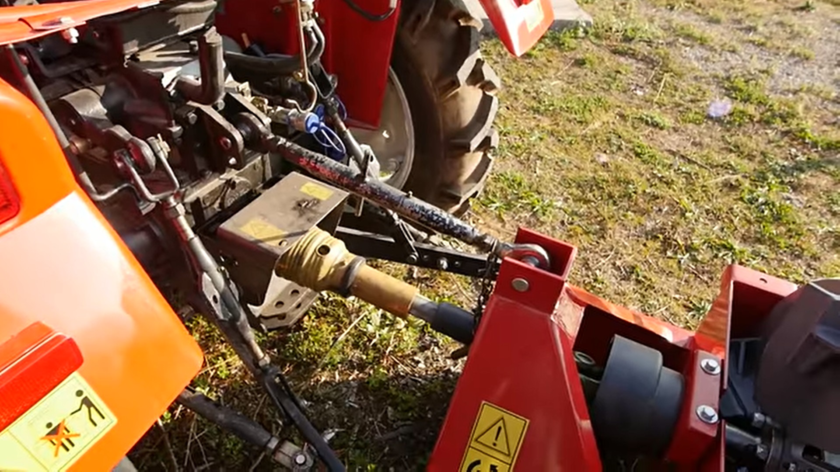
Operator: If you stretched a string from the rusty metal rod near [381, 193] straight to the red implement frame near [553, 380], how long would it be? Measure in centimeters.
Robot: ~49.5 centimeters
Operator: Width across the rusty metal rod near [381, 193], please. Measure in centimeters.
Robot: ~3.9 centimeters
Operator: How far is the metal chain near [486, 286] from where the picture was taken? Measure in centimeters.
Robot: ~202.4 centimeters
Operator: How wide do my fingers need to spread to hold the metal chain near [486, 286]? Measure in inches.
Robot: ~0.8 inches
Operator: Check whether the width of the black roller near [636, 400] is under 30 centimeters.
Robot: Yes
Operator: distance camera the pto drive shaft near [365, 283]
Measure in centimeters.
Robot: ~201.9 centimeters
